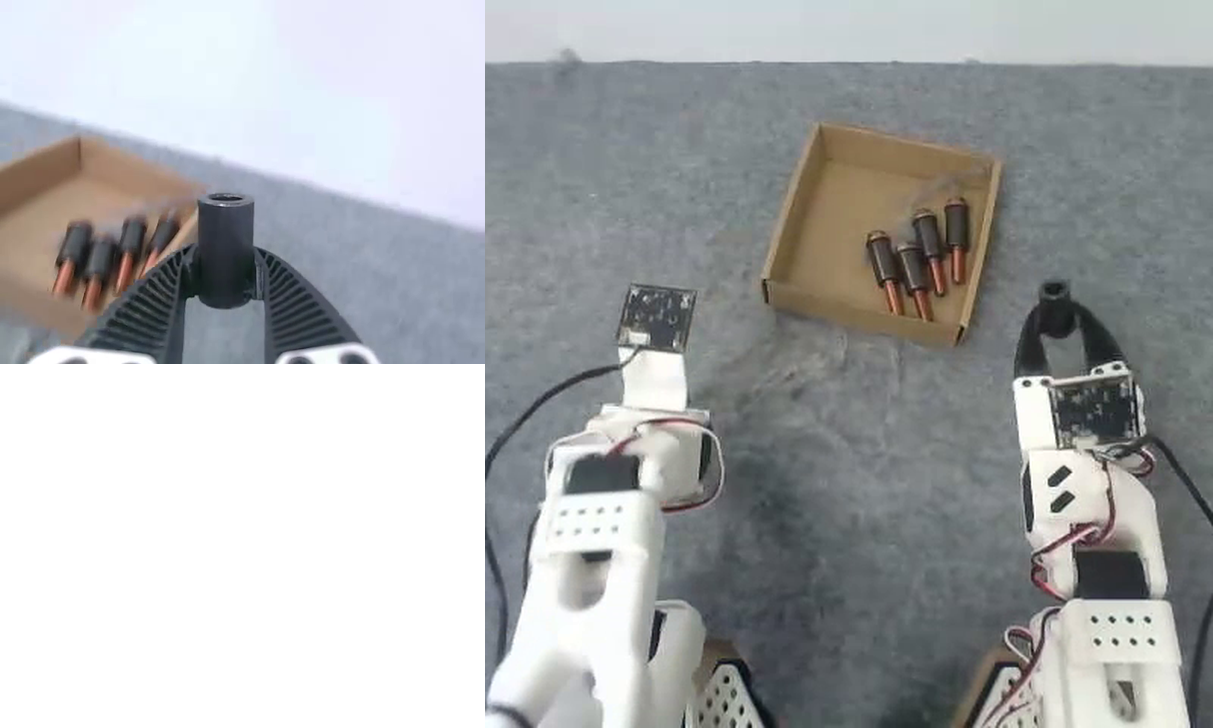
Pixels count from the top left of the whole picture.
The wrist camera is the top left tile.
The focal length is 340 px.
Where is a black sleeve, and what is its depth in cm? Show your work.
Pixel: (225, 239)
Edge pixels: (199, 250), (254, 250)
Size in the image = 254 - 199 = 55 px
Real size ≈ 1.9 cm
Distance from the camera = focal length * real size / size in the image = 340 * 1.9 / 55 = 11.7 cm
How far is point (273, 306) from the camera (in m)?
0.093
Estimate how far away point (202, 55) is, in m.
0.387
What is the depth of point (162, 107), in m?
0.419
